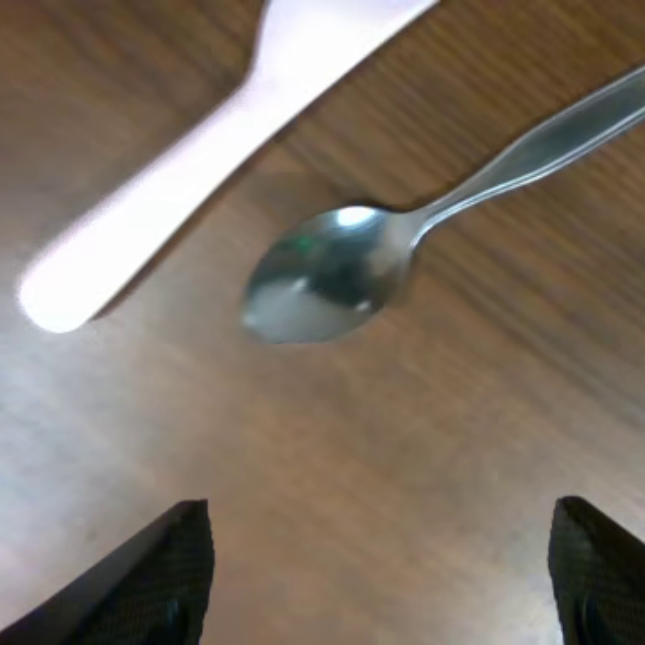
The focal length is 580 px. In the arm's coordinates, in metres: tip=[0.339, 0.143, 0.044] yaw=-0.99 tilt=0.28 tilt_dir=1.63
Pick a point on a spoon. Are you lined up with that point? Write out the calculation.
Spoon: at (330, 275)
Going straight down, the gripper lands at: (434, 394)
Gap right in the picture ≈ -0.026 m
Gap up in the picture ≈ 0.029 m
Picture right, in the arm's axes = (cos(yaw), sin(yaw)) = (cos(-0.99), sin(-0.99)) = (0.549, -0.836)
Picture up, in the arm's axes = (-sin(yaw), cos(yaw)) = (0.836, 0.549)
Move = gap right × picture right + gap up × picture up = -0.026 × (0.549, -0.836) + 0.029 × (0.836, 0.549) = (0.010, 0.038) m
Goal = tip + move = (0.339, 0.143) + (0.010, 0.038) = (0.349, 0.181) m
Distance to move = √(0.010² + 0.038²) = 0.039 m
Lined up (within 0.02 m)? 0.039 ≥ 0.02, so no
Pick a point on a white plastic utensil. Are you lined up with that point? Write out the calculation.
White plastic utensil: at (321, 34)
Going straight down, the gripper lands at: (434, 394)
Gap right in the picture ≈ -0.026 m
Gap up in the picture ≈ 0.081 m
Picture right, in the arm's axes = (cos(yaw), sin(yaw)) = (cos(-0.99), sin(-0.99)) = (0.549, -0.836)
Picture up, in the arm's axes = (-sin(yaw), cos(yaw)) = (0.836, 0.549)
Move = gap right × picture right + gap up × picture up = -0.026 × (0.549, -0.836) + 0.081 × (0.836, 0.549) = (0.053, 0.066) m
Goal = tip + move = (0.339, 0.143) + (0.053, 0.066) = (0.392, 0.209) m
Distance to move = √(0.053² + 0.066²) = 0.085 m
Lined up (within 0.02 m)? 0.085 ≥ 0.02, so no
